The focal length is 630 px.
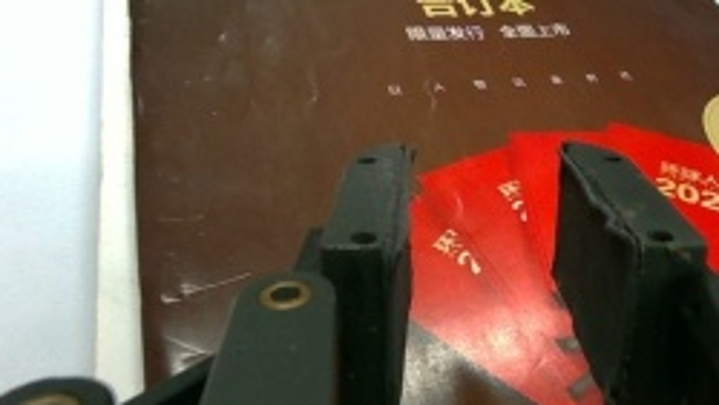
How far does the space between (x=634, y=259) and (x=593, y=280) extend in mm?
13

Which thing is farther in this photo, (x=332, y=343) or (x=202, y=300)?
(x=202, y=300)

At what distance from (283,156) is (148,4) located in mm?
64

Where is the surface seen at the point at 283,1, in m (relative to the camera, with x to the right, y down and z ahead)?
(-0.023, -0.061, 0.188)

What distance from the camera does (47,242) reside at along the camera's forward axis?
13.7 cm

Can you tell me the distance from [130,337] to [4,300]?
0.026 m

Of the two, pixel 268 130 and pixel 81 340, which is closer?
pixel 81 340

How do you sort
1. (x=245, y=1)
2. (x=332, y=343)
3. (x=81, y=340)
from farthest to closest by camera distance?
1. (x=245, y=1)
2. (x=81, y=340)
3. (x=332, y=343)

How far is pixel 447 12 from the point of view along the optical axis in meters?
0.197

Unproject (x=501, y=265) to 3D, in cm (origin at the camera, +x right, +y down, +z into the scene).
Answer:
(3.3, 1.4, 14.2)

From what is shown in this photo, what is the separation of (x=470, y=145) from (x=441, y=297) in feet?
0.153

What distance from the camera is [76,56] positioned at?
0.557ft

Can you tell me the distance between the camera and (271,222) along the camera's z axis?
0.467ft

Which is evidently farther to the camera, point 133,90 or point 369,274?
point 133,90

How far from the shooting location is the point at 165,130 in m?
0.153

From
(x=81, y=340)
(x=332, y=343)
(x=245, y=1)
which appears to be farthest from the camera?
(x=245, y=1)

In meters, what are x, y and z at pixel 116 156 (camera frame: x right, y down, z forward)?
(-0.054, -0.011, 0.147)

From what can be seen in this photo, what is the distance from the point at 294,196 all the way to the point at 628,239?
0.291ft

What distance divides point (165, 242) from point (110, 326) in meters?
0.019

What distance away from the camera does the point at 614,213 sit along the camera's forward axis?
0.078m

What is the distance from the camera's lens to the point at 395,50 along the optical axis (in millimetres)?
182

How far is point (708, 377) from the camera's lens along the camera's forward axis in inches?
2.57

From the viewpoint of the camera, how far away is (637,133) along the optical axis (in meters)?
0.174
